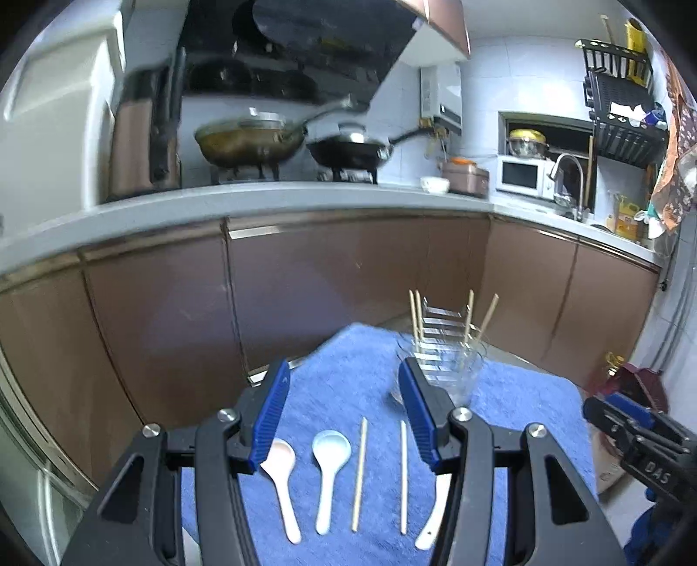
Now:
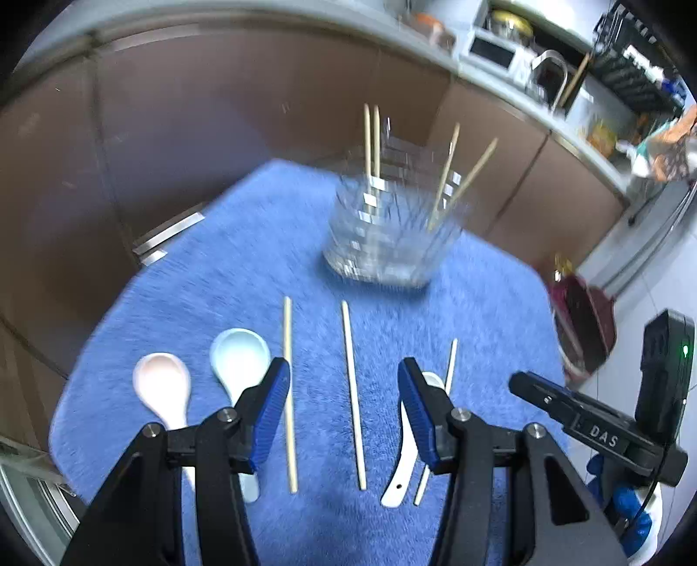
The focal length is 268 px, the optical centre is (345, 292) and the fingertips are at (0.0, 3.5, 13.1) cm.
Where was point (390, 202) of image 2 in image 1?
[433, 353]
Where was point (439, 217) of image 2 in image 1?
[465, 358]
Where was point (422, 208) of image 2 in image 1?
[457, 353]
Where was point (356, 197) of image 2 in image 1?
[408, 353]
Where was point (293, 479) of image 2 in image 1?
[355, 523]
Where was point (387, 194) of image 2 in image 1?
[431, 349]
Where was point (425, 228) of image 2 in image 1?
[460, 367]
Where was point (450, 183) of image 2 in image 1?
[471, 332]
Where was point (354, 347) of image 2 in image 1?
[407, 449]
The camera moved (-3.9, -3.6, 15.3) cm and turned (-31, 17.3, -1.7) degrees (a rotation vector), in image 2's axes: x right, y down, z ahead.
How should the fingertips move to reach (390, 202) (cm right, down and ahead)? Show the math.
Match in image 1: (433, 353)
Lens distortion: too large to triangulate
Depth by eye ≈ 24.7 cm
Right of the camera ≈ 4.3 cm
Down from the camera ≈ -8.8 cm
Offset = (right, down, depth) - fingertips = (4.3, -8.8, 24.7) - (0.0, 3.5, 13.1) = (4.3, -12.3, 11.6) cm
Would the fingertips close on that exact spot? no
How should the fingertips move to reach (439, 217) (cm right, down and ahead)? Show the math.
Match in image 1: (465, 358)
Lens distortion: too large to triangulate
Depth by eye ≈ 26.1 cm
Right of the camera ≈ 9.9 cm
Down from the camera ≈ -7.9 cm
Offset = (right, down, depth) - fingertips = (9.9, -7.9, 26.1) - (0.0, 3.5, 13.1) = (9.9, -11.4, 13.0) cm
Would the fingertips close on that exact spot? no
